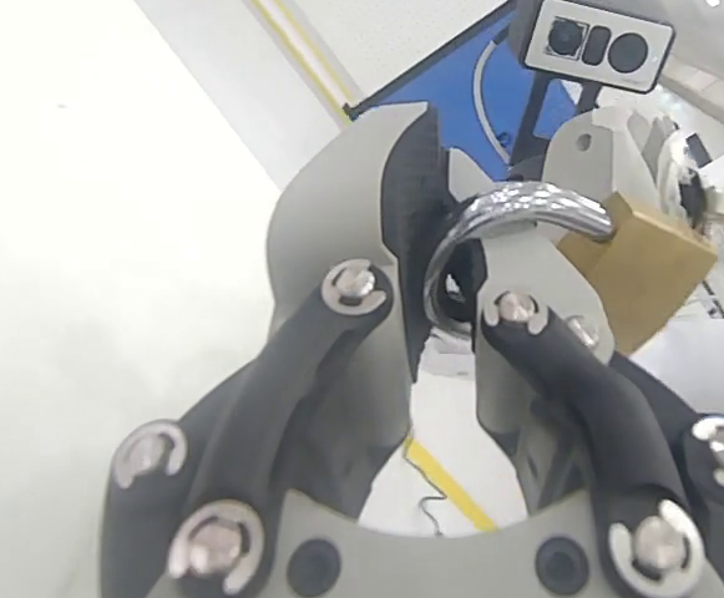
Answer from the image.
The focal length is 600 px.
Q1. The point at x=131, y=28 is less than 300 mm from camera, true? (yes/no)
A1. No

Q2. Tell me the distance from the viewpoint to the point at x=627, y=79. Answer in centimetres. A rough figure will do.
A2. 24 cm.

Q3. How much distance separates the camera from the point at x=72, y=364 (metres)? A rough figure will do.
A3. That's 0.40 m.

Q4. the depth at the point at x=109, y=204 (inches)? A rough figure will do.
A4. Around 19 in.

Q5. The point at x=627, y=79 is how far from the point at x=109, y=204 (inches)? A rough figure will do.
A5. Just about 15 in.

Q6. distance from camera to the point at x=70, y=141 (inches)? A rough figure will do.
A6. 19 in from the camera.

